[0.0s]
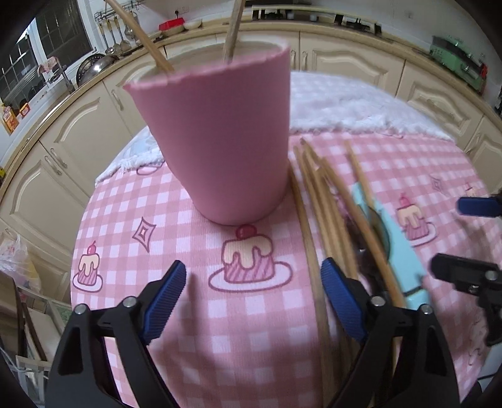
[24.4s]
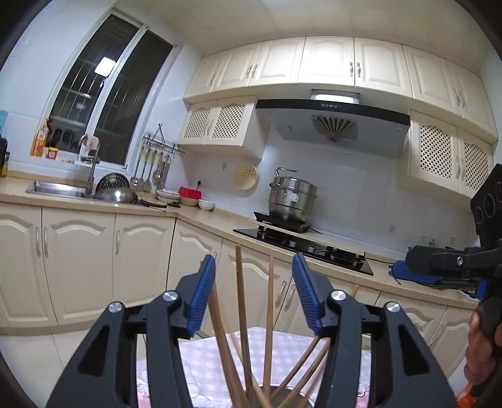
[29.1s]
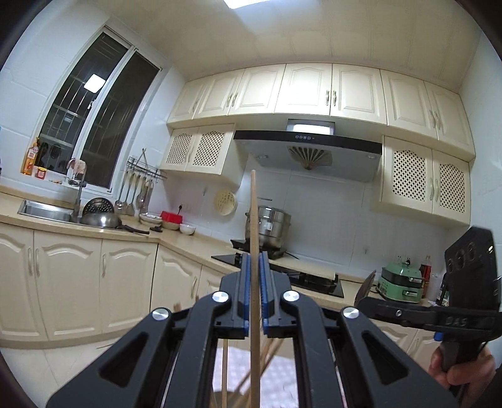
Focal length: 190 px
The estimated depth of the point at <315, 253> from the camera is one hundred thirty-four centimetres.
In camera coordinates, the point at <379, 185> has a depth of ninety-eight centimetres.
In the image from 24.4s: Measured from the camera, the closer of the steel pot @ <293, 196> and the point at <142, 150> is the steel pot @ <293, 196>.
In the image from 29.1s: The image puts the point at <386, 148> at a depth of ninety-four centimetres.
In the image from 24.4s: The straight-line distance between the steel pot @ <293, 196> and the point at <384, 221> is sixty-nine centimetres.
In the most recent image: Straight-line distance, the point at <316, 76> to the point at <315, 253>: one hundred twenty-nine centimetres.
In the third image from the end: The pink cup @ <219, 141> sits eight centimetres from the camera.
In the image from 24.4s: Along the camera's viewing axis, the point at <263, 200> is one hundred fifty-four centimetres out.
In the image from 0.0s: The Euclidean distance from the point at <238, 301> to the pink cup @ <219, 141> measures nine centimetres.
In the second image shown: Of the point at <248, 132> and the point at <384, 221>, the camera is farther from the point at <248, 132>.
